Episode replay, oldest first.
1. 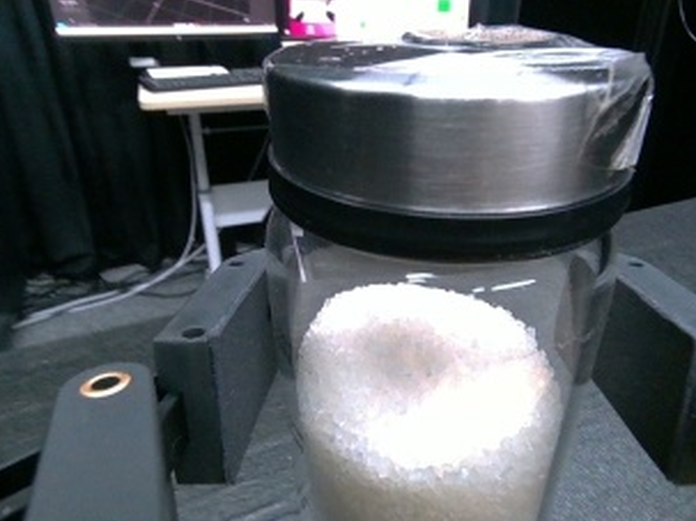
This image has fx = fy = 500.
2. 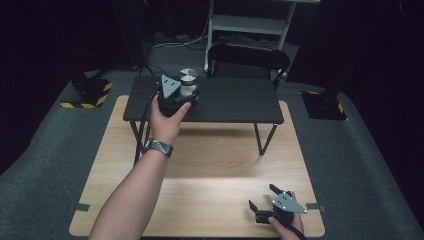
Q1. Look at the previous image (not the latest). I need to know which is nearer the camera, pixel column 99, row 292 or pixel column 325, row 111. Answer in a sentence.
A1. Pixel column 325, row 111 is closest.

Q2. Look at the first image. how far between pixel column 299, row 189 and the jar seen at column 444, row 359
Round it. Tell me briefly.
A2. Close to 3 cm.

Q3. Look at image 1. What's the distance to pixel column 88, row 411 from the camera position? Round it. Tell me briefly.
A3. Depth: 7 cm.

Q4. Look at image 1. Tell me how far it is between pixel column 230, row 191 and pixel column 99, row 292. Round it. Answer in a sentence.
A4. I'd say 59 cm.

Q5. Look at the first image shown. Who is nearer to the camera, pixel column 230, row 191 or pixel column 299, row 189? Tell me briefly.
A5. Pixel column 299, row 189.

